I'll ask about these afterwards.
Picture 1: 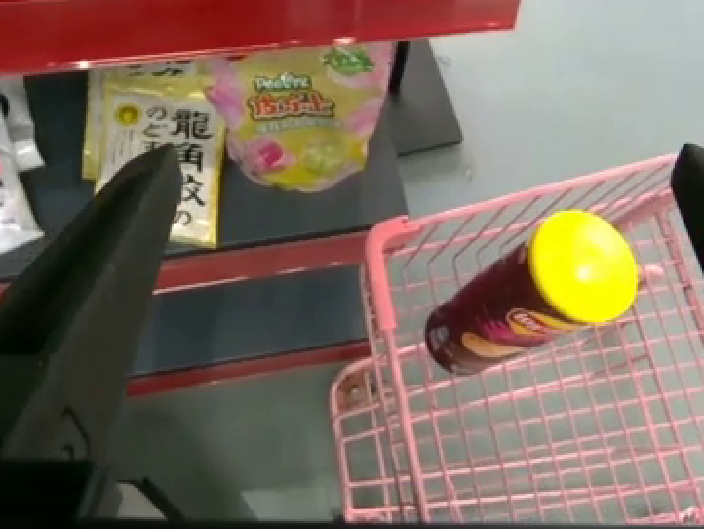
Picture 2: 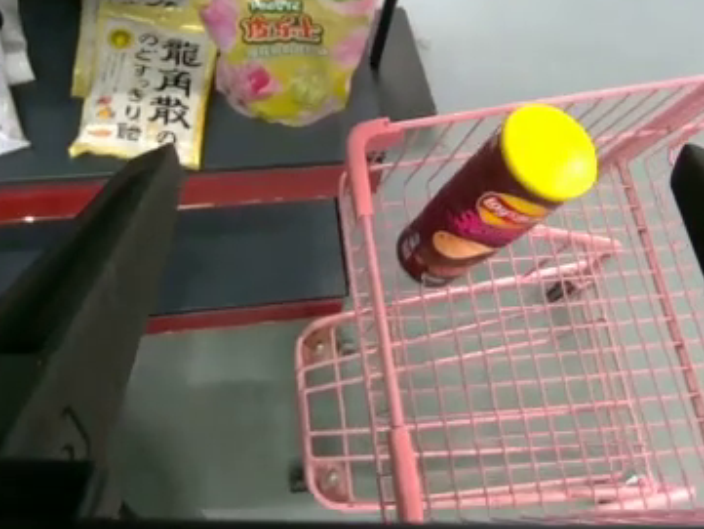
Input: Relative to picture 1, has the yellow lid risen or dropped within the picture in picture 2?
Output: Risen
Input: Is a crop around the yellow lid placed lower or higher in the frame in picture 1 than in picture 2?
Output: Lower
